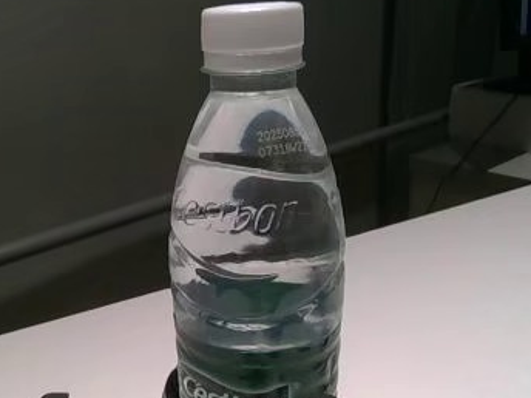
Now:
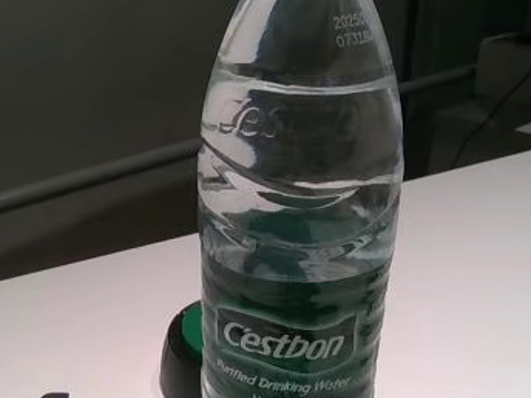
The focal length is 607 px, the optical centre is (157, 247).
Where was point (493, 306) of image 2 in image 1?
[458, 347]
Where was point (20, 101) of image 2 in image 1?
[15, 159]
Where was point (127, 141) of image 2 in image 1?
[118, 193]
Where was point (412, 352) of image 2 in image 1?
[383, 394]
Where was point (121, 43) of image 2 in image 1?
[110, 102]
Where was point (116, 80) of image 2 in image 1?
[106, 137]
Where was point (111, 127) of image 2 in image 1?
[103, 180]
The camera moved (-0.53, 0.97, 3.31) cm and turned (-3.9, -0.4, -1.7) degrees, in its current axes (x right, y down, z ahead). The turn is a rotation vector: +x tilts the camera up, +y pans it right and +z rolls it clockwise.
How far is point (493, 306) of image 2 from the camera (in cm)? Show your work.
Same point in image 1: (458, 347)
Lens distortion: small
Corrected for the turn = (458, 347) rotated by (3.9, 0.4, 1.7) degrees = (458, 314)
Disparity in x = 458 - 493 = -35 px
Pixels from centre = 458 - 157 = 301 px
Depth = (focal length * move right - pixels from centre * move ahead) / disparity = (607 * (-0.53) - 301 * 3.31) / (-35) = (-321.71 - 996.31) / (-35) = -1318.02 / (-35) = 37.7 cm
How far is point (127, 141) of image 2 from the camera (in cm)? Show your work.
Same point in image 1: (118, 193)
Lens distortion: small
Corrected for the turn = (118, 193) rotated by (3.9, 0.4, 1.7) degrees = (124, 150)
Disparity in y = 150 - 141 = 9 px, too small to triangulate
Estimated depth ~ 92.1 cm
